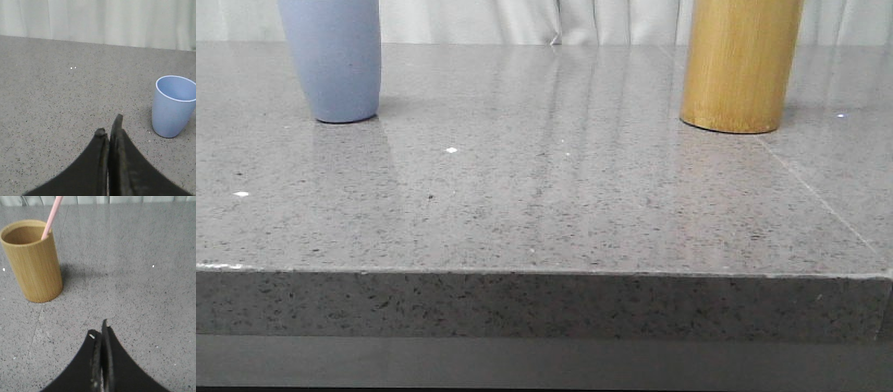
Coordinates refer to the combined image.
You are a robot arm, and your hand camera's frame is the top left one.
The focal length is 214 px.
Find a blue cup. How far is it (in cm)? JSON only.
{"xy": [174, 106], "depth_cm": 35.6}
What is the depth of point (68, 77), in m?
0.57
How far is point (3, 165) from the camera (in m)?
0.35
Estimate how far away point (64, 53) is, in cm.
67.5
